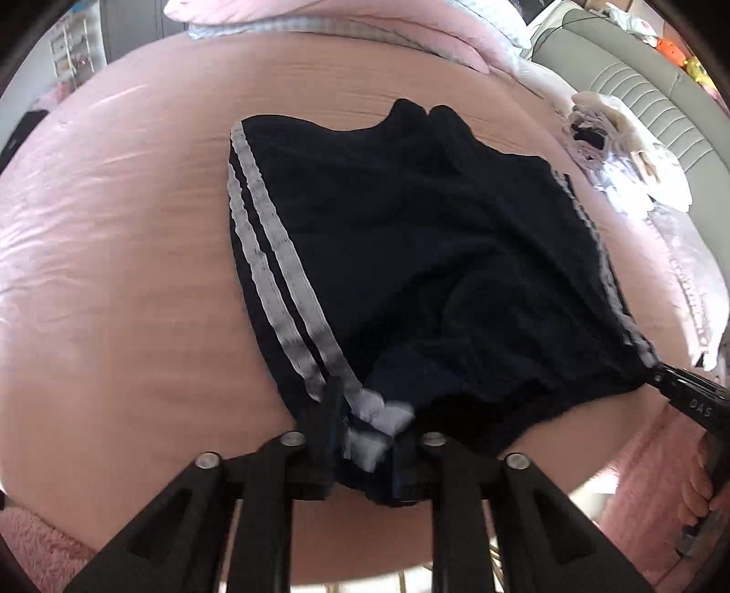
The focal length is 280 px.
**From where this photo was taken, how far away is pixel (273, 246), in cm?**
I'd estimate 14.2 cm.

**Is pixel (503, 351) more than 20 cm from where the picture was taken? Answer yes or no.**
No

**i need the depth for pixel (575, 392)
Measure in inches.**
Somewhere near 6.1 in.

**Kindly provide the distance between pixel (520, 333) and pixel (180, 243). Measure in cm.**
21.6 cm

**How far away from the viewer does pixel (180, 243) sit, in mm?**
Pixel (180, 243) sits about 138 mm away.

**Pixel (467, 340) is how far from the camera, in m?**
0.145 m.

